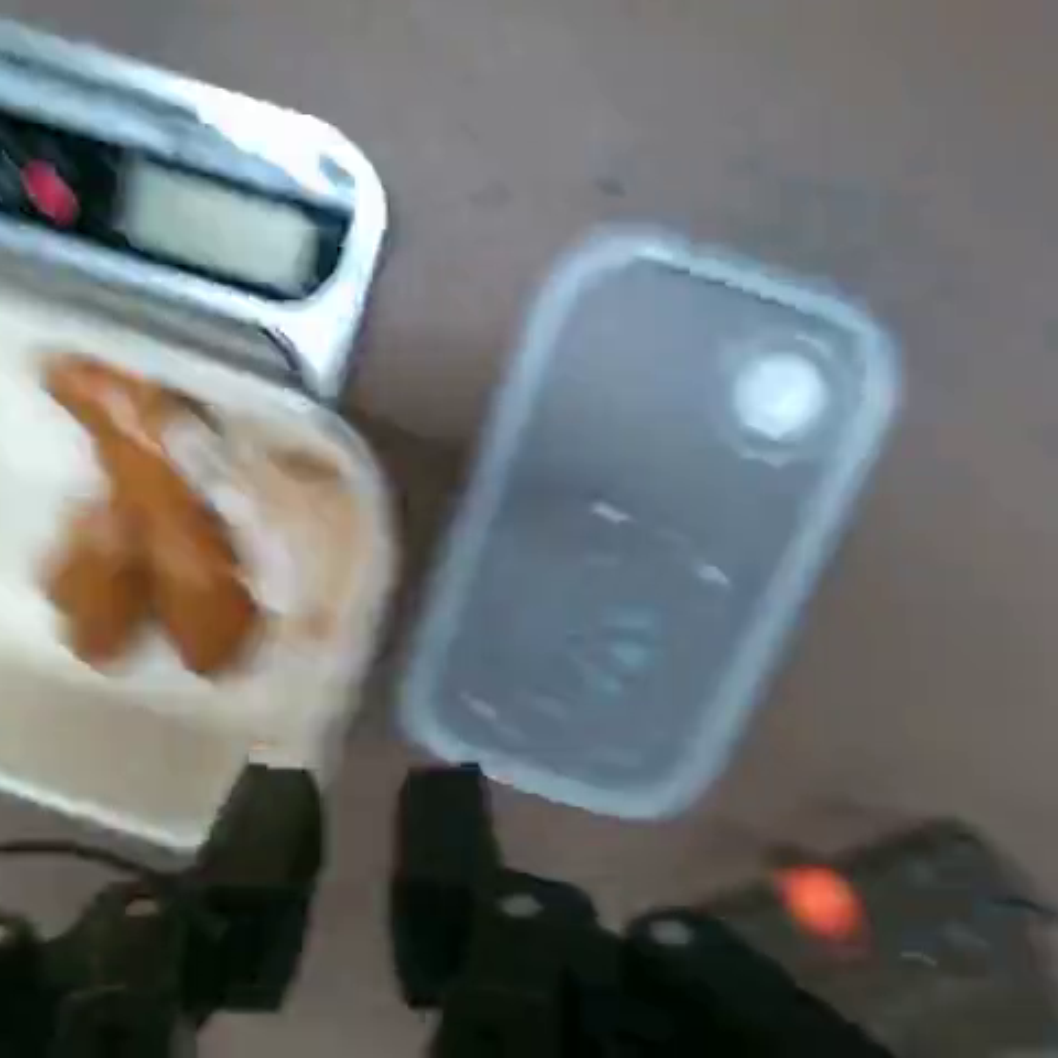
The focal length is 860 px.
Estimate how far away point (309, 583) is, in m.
0.233
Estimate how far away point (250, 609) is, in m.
0.244
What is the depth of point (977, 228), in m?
0.248
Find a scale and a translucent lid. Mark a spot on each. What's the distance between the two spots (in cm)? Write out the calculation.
Scale: at (210, 210), depth ≈ 24.6 cm
Translucent lid: at (695, 413), depth ≈ 26.9 cm
Offset across the image ≈ 15.8 cm
Depth offset = 26.9 - 24.6 = 2.3 cm
Distance = sqrt(offset across the image^2 + depth offset^2) = sqrt(15.8^2 + 2.3^2) = 16.0 cm
